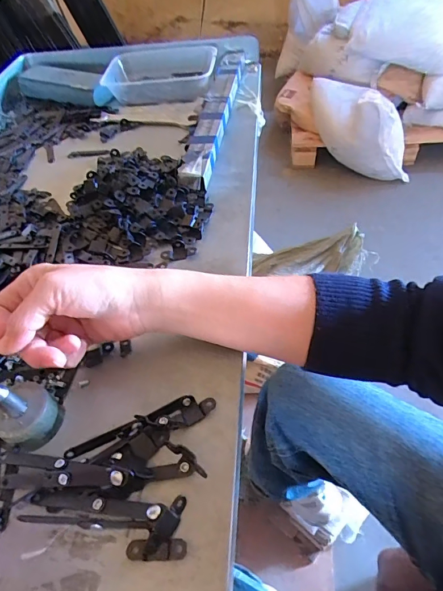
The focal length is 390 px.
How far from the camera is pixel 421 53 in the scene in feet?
5.988

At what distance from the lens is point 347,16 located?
1.836 metres

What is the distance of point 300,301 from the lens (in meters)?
0.282

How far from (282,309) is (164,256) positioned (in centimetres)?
14.1

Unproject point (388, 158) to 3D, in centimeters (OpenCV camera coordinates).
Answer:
(74.2, -60.8, 173.2)

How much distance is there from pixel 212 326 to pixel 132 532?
0.136m

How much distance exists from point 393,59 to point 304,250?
1.304m

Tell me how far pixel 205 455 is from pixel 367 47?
1.990m

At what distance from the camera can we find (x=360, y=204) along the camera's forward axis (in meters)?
1.776

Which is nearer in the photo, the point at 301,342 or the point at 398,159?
the point at 301,342

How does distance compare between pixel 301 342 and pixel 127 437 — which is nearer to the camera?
pixel 127 437

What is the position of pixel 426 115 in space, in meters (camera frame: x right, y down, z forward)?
(0.950, -0.835, 1.802)

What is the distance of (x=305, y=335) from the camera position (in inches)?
11.15

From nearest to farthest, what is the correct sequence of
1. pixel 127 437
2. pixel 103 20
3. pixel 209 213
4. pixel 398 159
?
pixel 127 437 → pixel 209 213 → pixel 103 20 → pixel 398 159

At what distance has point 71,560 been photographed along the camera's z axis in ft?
0.737

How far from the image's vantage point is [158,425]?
0.262m

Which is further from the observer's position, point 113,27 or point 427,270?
point 427,270

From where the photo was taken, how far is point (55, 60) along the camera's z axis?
2.110 ft

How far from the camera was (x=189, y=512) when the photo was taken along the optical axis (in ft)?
0.765

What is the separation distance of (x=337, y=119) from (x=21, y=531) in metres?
1.762

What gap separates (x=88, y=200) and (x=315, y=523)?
29.86 inches

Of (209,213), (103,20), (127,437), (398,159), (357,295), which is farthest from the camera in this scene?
(398,159)

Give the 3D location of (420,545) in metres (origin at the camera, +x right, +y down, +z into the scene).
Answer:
(0.215, 0.270, 0.421)
